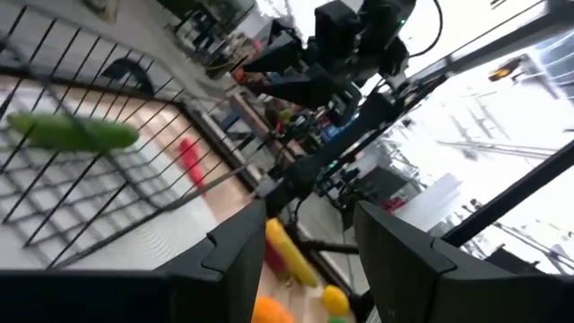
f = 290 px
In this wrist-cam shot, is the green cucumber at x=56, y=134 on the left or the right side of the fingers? left
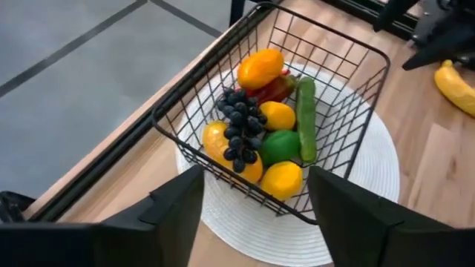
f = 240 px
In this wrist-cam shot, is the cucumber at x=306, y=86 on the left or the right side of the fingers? right
